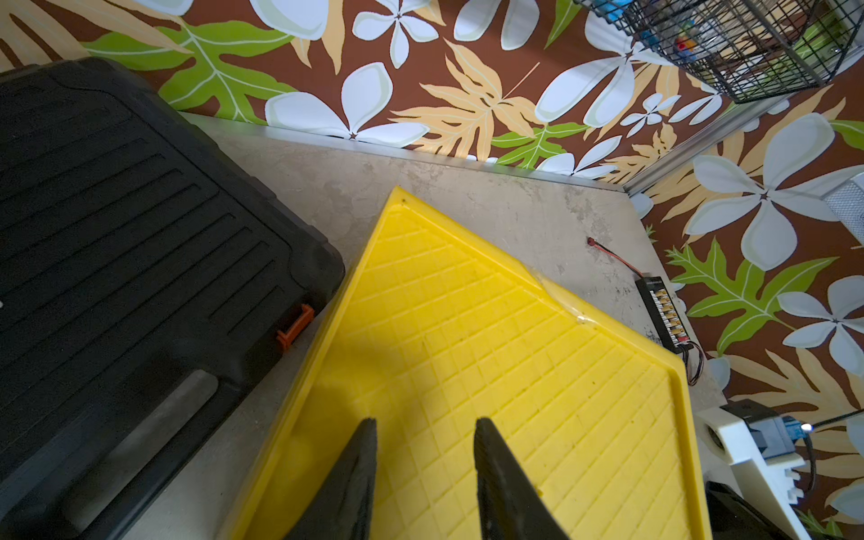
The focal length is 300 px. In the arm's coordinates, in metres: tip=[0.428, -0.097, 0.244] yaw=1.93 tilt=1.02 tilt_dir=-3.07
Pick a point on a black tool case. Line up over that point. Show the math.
Black tool case: pixel (117, 210)
Where the gripper would land: (412, 436)
Offset right in the picture ~ -0.174 m
Offset up in the picture ~ 0.134 m
Picture right, in the arm's axes = (cos(yaw), sin(yaw)) = (cos(1.93), sin(1.93)) = (-0.352, 0.936)
Picture up, in the arm's axes = (-sin(yaw), cos(yaw)) = (-0.936, -0.352)
Move = offset right * picture right + offset up * picture up = -0.174 * (-0.352, 0.936) + 0.134 * (-0.936, -0.352) = (-0.064, -0.210) m
New position = tip + move = (0.428, -0.097) + (-0.064, -0.210) = (0.364, -0.307) m
Distance to move = sqrt((-0.064)**2 + (-0.210)**2) = 0.220 m
Lined up to begin with (within 0.02 m)? 0.220 >= 0.02, so no
